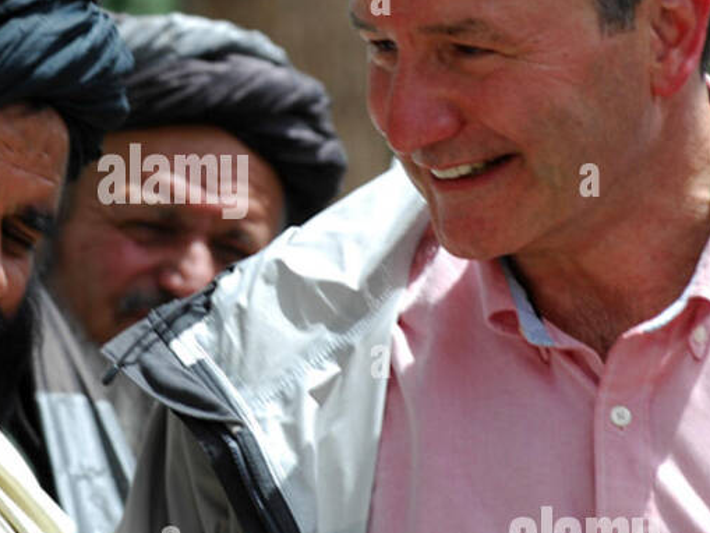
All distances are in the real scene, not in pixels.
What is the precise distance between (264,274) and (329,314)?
10 centimetres

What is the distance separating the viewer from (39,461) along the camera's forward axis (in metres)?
4.22

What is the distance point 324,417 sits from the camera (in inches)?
108

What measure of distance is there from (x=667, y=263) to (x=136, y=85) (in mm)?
2363

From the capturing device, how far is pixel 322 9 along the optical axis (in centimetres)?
816

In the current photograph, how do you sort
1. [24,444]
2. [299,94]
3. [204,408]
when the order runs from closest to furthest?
[204,408] < [24,444] < [299,94]

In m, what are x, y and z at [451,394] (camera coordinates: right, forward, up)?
(0.12, 2.82, -0.16)

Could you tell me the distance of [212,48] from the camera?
5128mm

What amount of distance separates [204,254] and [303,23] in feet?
11.0

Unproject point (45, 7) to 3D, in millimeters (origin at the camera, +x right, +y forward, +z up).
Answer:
(-545, 4025, 456)

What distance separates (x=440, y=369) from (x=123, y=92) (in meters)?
1.49

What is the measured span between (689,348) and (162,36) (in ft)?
8.32

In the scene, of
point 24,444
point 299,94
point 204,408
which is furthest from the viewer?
point 299,94

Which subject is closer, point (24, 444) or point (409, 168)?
point (409, 168)

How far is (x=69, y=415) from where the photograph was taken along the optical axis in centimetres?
431

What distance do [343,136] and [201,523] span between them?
5.55 metres

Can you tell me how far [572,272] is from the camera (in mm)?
2878

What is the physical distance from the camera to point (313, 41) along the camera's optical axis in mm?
8109

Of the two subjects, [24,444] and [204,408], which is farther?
[24,444]

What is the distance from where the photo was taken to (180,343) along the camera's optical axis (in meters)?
2.76

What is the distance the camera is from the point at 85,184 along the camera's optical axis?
16.2 ft

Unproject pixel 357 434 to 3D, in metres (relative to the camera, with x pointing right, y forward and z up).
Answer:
(0.00, 2.73, -0.20)

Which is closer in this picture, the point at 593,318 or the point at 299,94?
the point at 593,318
